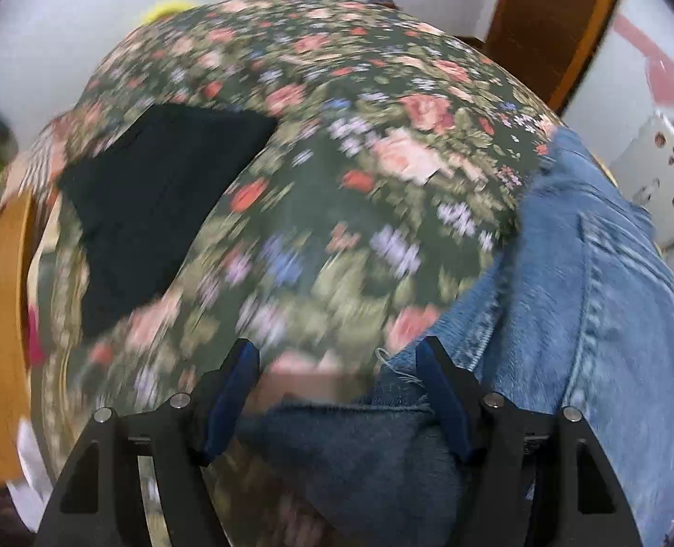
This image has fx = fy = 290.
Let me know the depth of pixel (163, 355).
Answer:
15.5 cm
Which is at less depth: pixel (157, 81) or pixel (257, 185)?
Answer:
pixel (257, 185)
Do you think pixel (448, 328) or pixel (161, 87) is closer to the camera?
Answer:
pixel (448, 328)
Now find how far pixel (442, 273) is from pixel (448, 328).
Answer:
3.4 cm
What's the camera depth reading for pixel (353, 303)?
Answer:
13.6 cm
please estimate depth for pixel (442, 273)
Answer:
15.3 cm
